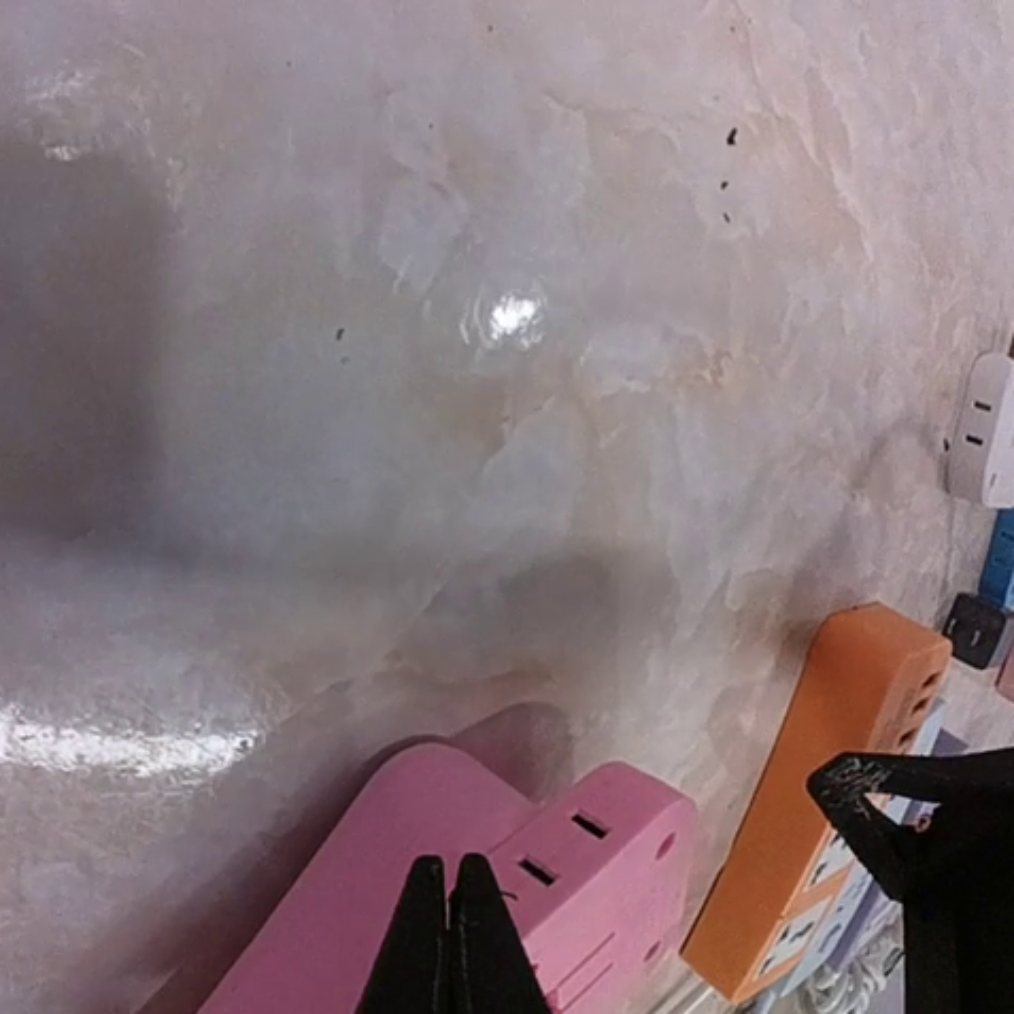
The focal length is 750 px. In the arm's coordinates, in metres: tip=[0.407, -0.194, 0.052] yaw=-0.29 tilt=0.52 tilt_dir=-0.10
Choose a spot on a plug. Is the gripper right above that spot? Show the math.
Plug: pixel (995, 441)
Spot straight below the gripper: (322, 721)
Gap right in the image: about 0.242 m
Gap up in the image: about 0.022 m
Image right, in the arm's axes = (cos(yaw), sin(yaw)) = (cos(-0.29), sin(-0.29)) = (0.958, -0.286)
Image up, in the arm's axes = (-sin(yaw), cos(yaw)) = (0.286, 0.958)
Move = gap right * image right + gap up * image up = 0.242 * (0.958, -0.286) + 0.022 * (0.286, 0.958) = (0.238, -0.048) m
Target = tip + move = (0.407, -0.194) + (0.238, -0.048) = (0.645, -0.242) m
Length of the move = sqrt(0.238^2 + (-0.048)^2) = 0.243 m
Lined up (within 0.02 m)? 0.243 >= 0.02, so no
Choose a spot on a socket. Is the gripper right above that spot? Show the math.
Socket: pixel (876, 664)
Spot straight below the gripper: (322, 721)
Gap right in the image: about 0.166 m
Gap up in the image: about -0.038 m (measured parallel to the ground, though from here the point appears above the landing spot)
Image right, in the arm's axes = (cos(yaw), sin(yaw)) = (cos(-0.29), sin(-0.29)) = (0.958, -0.286)
Image up, in the arm's axes = (-sin(yaw), cos(yaw)) = (0.286, 0.958)
Move = gap right * image right + gap up * image up = 0.166 * (0.958, -0.286) + (-0.038) * (0.286, 0.958) = (0.148, -0.084) m
Target = tip + move = (0.407, -0.194) + (0.148, -0.084) = (0.555, -0.278) m
Length of the move = sqrt(0.148^2 + (-0.084)^2) = 0.170 m
Lined up (within 0.02 m)? 0.170 >= 0.02, so no
